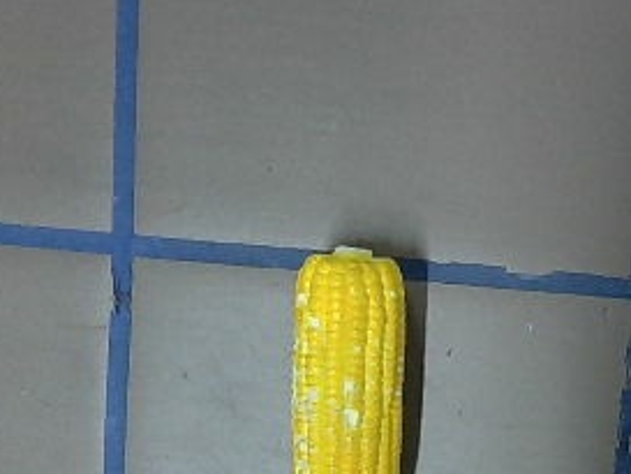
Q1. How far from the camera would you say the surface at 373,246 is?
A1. 49.1 cm from the camera.

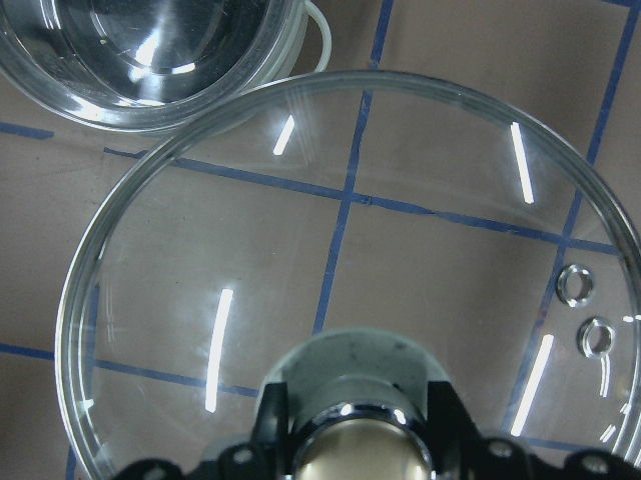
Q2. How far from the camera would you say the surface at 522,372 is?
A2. 49.5 cm from the camera.

